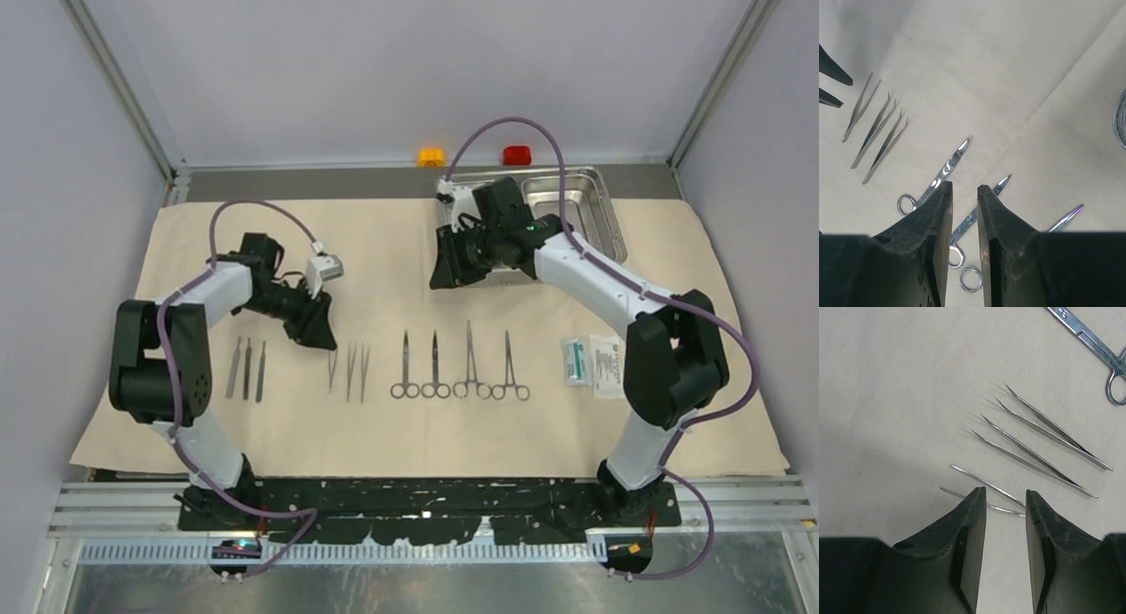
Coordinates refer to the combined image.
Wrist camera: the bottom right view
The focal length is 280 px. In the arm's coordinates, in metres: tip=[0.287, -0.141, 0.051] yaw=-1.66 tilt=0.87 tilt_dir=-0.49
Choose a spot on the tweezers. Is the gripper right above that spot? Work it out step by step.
Tweezers: at (1032, 453)
Spot straight below the gripper: (982, 484)
Offset right in the image ≈ 0.035 m
Offset up in the image ≈ 0.020 m
Image right, in the arm's axes = (cos(yaw), sin(yaw)) = (cos(-1.66), sin(-1.66)) = (-0.089, -0.996)
Image up, in the arm's axes = (-sin(yaw), cos(yaw)) = (0.996, -0.089)
Move = offset right · image right + offset up · image up = 0.035 · (-0.089, -0.996) + 0.020 · (0.996, -0.089) = (0.017, -0.037) m
New position = tip + move = (0.287, -0.141) + (0.017, -0.037) = (0.304, -0.178) m
Distance to move = √(0.017² + (-0.037)²) = 0.041 m
Lined up (within 0.02 m)? 0.041 ≥ 0.02, so no
